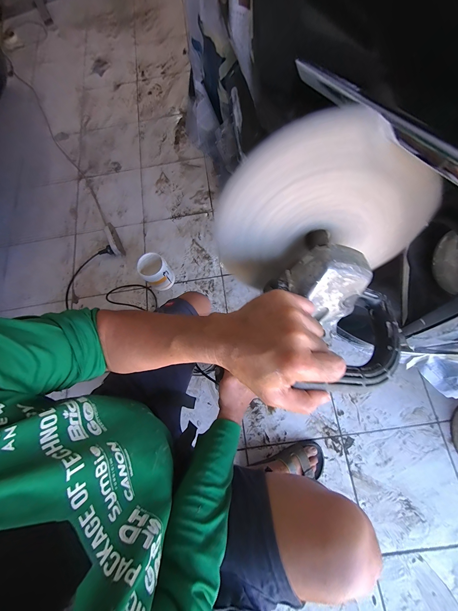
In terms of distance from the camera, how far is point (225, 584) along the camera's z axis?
1.087 ft

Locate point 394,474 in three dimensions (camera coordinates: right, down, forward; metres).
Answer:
(0.486, 0.496, 0.715)

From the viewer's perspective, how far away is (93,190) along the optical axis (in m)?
1.084

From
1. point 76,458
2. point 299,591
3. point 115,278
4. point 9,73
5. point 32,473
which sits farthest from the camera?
point 9,73

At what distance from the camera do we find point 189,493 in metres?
0.365

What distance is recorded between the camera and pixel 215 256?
96.9 centimetres

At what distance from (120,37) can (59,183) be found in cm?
101.4

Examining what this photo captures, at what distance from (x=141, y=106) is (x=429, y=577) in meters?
2.051

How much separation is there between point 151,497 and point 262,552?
17.1 centimetres

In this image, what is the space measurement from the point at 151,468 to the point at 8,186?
1366mm

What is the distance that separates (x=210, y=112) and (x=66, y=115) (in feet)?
3.478

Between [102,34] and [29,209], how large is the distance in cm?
117.2

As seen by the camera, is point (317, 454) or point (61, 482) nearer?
point (61, 482)

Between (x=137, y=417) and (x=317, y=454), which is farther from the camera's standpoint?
(x=317, y=454)

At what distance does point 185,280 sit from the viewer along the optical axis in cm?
94.6

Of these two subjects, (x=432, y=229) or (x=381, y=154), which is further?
(x=432, y=229)

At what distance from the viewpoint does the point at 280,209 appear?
10.40 inches

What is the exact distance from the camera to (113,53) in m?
1.345

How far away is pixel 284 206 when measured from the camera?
0.261m

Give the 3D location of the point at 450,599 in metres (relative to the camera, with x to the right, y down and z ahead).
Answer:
(0.567, 0.753, 0.623)

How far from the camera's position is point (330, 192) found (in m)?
0.245

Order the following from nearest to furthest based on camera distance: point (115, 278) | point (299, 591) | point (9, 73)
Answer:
point (299, 591) < point (115, 278) < point (9, 73)

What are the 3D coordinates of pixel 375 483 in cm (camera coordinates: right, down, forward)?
(43.0, 52.2, 71.3)
